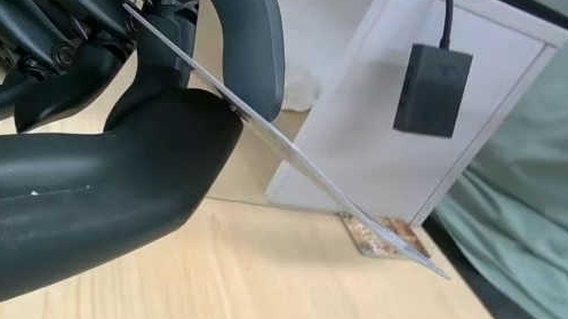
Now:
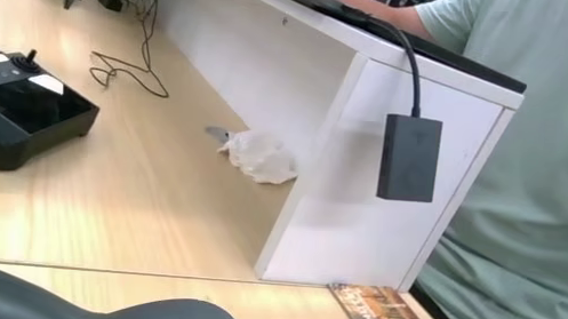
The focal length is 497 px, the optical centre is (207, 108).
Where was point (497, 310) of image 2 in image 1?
[518, 251]
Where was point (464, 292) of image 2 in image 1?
[484, 231]
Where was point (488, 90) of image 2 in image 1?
[530, 25]
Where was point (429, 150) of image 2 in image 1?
[454, 84]
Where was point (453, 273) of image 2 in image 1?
[478, 213]
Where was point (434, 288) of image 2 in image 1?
[456, 226]
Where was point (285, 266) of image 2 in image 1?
[295, 192]
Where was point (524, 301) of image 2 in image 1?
[546, 244]
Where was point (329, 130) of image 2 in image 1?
[350, 58]
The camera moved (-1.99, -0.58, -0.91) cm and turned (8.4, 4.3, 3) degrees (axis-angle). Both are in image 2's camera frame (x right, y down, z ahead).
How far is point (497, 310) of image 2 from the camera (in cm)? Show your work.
Same point in image 1: (518, 251)
Lens distortion: small
Corrected for the turn = (518, 251) rotated by (-8.4, -4.3, -3) degrees = (491, 309)
Parallax in x = 491 - 497 = -6 px, too small to triangulate
Depth by eye: about 65.0 cm
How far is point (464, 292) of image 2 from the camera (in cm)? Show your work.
Same point in image 1: (484, 231)
Lens distortion: small
Corrected for the turn = (484, 231) rotated by (-8.4, -4.3, -3) degrees = (456, 291)
Parallax in x = 456 - 464 = -8 px, too small to triangulate
Depth by eye: about 66.6 cm
